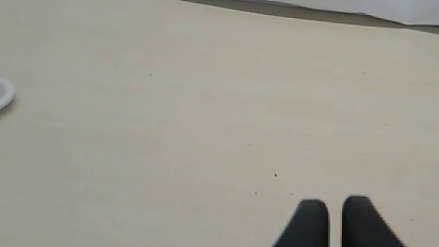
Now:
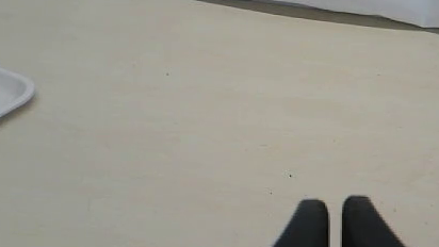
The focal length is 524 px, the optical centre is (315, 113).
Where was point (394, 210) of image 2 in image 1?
[381, 207]
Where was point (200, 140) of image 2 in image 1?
[185, 140]
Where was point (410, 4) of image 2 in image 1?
[395, 2]
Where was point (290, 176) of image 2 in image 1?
[276, 175]
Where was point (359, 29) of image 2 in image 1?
[344, 27]
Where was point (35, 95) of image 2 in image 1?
[15, 97]
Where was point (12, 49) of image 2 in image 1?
out of view
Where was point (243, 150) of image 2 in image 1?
[229, 150]
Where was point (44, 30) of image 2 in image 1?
[24, 31]
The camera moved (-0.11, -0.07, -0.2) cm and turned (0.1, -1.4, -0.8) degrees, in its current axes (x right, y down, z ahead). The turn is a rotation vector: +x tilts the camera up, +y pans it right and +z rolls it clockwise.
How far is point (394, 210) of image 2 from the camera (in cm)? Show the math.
Same point in image 1: (381, 207)
Lens distortion: small
Without the rotation = (381, 207) rotated by (-0.1, 1.4, 0.8) degrees = (393, 209)
Parallax in x = 393 - 394 = -1 px, too small to triangulate
Depth by eye ≈ 39.6 cm
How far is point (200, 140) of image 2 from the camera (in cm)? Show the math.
Same point in image 1: (185, 140)
Lens distortion: small
Without the rotation = (185, 140) rotated by (-0.1, 1.4, 0.8) degrees = (198, 139)
Parallax in x = 198 - 200 = -2 px, too small to triangulate
Depth by eye ≈ 44.3 cm
